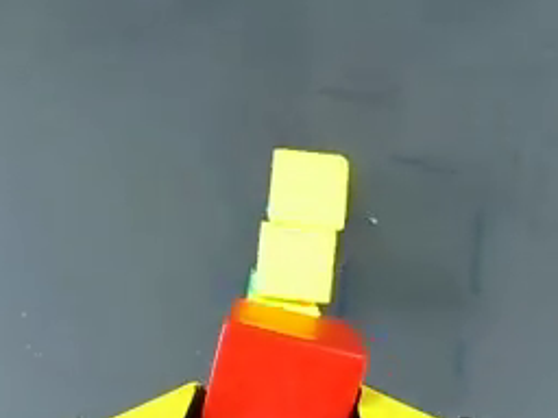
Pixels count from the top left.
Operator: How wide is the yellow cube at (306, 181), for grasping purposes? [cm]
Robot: roughly 3.1 cm
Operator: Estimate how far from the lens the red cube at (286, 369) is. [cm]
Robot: 9.0 cm.
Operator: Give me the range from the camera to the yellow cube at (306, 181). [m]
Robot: It's 0.189 m away.
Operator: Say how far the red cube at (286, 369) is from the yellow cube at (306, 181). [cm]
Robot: 11.0 cm
